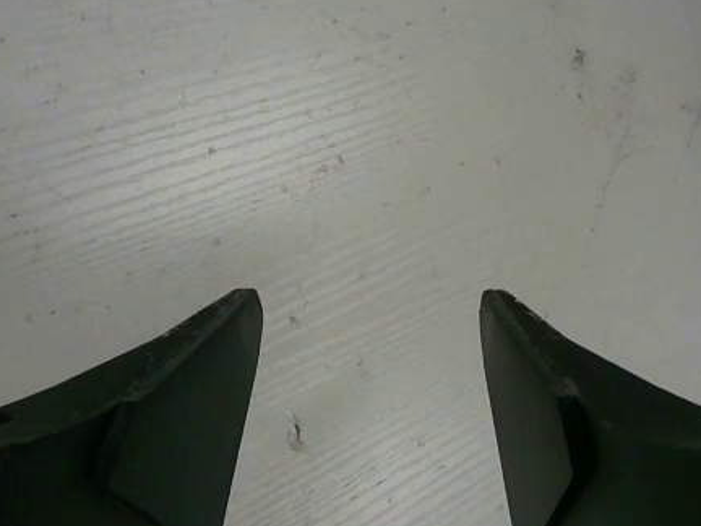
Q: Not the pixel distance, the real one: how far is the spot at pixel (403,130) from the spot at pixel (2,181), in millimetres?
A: 130 mm
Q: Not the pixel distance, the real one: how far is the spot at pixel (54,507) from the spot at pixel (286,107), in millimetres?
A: 168 mm
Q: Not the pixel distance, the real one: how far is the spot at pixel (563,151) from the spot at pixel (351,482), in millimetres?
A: 159 mm
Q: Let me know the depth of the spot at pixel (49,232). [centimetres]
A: 18.1 cm
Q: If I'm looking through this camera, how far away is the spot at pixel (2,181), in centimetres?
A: 17.7 cm
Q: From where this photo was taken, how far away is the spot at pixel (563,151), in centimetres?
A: 26.3 cm
